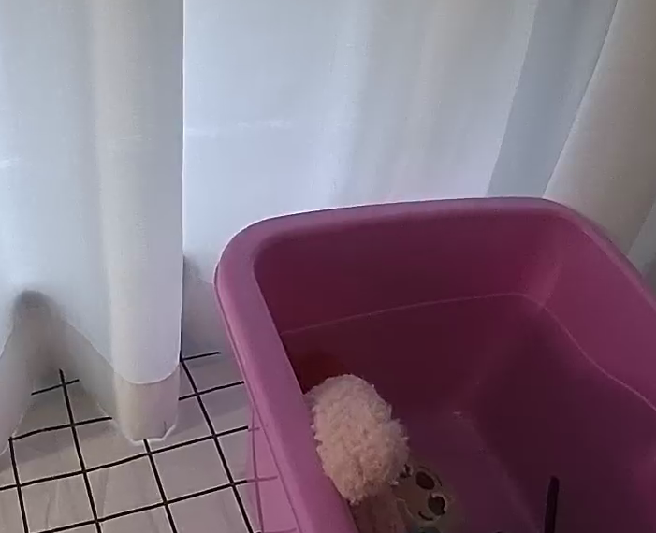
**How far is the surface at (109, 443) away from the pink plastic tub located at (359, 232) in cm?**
22.6 cm

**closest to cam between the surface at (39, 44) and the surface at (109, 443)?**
the surface at (39, 44)

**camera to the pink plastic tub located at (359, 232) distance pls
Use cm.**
28.8 cm

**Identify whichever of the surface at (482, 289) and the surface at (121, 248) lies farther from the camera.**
the surface at (482, 289)

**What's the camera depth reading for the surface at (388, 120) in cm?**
32.2 cm

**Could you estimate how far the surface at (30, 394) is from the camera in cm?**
37.0 cm

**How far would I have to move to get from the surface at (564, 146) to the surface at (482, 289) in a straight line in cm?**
11.3 cm

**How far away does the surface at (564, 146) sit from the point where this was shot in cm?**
35.9 cm

